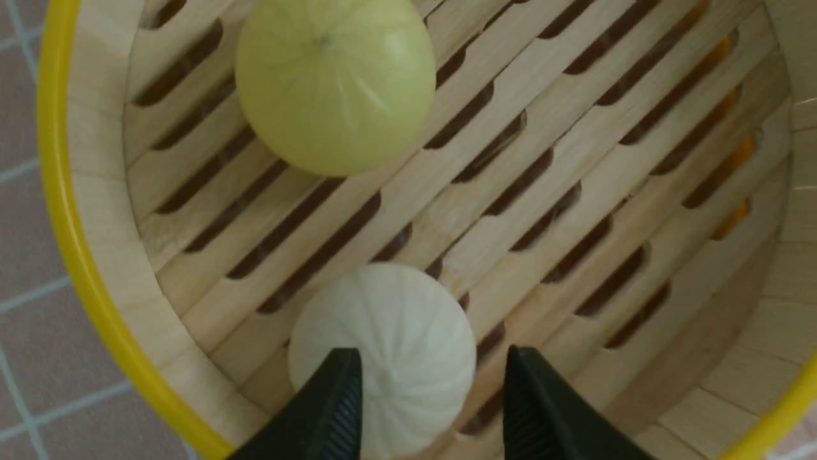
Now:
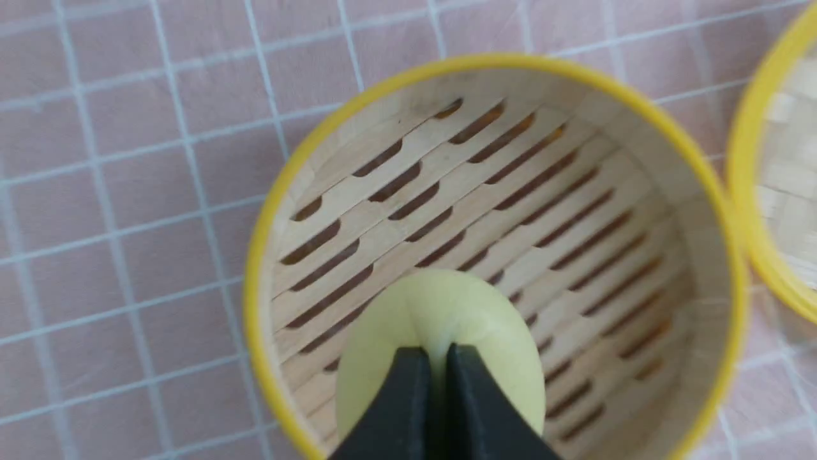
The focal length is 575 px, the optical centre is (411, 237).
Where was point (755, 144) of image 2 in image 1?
out of view
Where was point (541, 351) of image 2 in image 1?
[563, 208]
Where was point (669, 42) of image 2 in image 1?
out of view
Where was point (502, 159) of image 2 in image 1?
out of view
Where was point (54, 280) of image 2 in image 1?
out of view
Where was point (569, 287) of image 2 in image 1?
[602, 104]
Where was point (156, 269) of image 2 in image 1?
out of view
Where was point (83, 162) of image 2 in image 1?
out of view
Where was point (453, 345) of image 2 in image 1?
on the gripper
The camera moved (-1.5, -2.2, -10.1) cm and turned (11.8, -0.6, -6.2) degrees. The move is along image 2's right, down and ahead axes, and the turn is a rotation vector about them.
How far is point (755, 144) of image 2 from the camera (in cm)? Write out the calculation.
Match in image 1: out of view, so can't triangulate
Estimated depth: about 28.8 cm
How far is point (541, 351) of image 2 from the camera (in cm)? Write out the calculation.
Match in image 1: (563, 208)
Lens distortion: small
With the camera's turn undone = (563, 208) rotated by (-11.8, 0.6, 6.2) degrees = (567, 344)
Parallax in x = 567 - 541 = 26 px
Pixels from centre = 567 - 411 = 156 px
Depth = (focal length * move right - pixels from centre * move ahead) / parallax = (575 * (-1.5) - 156 * (-10.1)) / 26 = (-862.5 - (-1575.6)) / 26 = 713.1 / 26 = 27.4 cm
